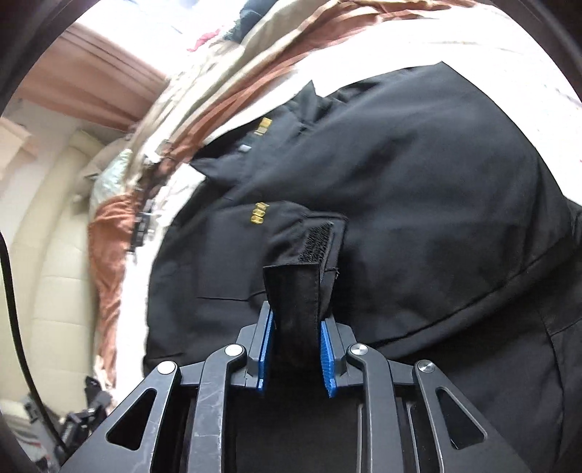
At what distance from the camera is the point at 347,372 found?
2.73 inches

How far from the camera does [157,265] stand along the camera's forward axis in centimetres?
34.3

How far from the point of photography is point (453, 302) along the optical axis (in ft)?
0.31

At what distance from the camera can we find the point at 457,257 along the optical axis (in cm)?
9.9

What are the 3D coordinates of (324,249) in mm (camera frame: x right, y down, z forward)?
(16, 0, 120)

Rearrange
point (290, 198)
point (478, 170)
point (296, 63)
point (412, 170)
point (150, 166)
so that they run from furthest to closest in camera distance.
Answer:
point (150, 166), point (296, 63), point (290, 198), point (412, 170), point (478, 170)

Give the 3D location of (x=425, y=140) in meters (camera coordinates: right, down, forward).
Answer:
(0.094, -0.078, 0.126)

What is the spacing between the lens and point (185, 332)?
237 millimetres

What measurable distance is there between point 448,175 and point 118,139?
1.53 meters

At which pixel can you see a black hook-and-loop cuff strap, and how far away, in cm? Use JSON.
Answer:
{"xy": [297, 291], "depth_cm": 10.4}

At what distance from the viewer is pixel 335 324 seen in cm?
9.8

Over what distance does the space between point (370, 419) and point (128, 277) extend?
662 mm

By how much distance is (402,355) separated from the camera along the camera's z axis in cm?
10.8

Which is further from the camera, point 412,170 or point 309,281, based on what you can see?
point 412,170

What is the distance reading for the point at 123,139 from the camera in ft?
2.98

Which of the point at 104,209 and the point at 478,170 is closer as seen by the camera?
the point at 478,170

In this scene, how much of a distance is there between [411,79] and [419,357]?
255 mm

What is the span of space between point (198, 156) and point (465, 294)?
38.0 cm
